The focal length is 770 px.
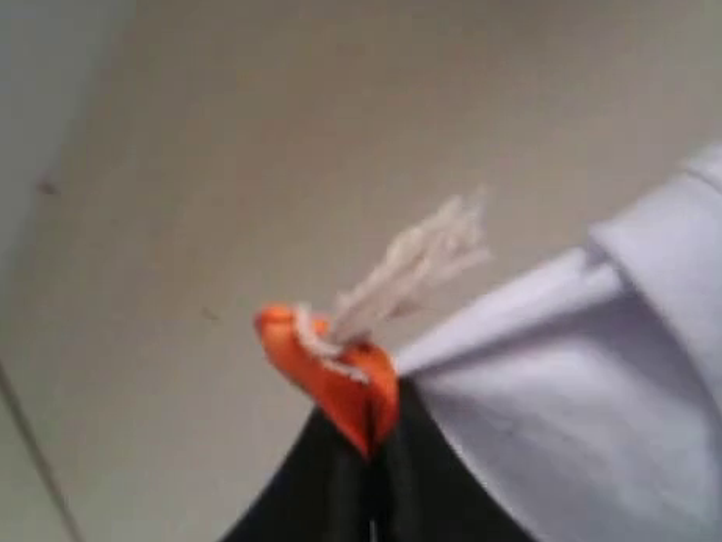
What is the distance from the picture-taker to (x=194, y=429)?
0.396 metres

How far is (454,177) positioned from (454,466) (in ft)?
0.739

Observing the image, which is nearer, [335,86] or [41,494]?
[335,86]

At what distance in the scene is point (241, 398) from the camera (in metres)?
0.377

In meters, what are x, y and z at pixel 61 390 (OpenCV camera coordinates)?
(-0.178, 0.071, 0.464)

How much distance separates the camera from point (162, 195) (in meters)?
0.412

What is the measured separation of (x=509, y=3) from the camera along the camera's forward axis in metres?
0.291

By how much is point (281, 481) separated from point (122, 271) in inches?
14.40

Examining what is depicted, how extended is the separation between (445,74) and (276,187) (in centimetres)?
10.0

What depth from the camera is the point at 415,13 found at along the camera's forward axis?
0.316m

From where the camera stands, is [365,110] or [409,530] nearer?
[409,530]

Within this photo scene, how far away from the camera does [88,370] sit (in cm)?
44.9

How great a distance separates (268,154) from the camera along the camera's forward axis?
1.201 ft

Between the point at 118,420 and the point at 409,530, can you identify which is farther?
the point at 118,420

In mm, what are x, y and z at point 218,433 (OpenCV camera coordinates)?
(-70, 80, 386)

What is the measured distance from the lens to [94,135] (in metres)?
0.448

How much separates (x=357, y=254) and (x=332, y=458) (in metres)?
0.244

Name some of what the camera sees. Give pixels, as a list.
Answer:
- orange tag [332, 364]
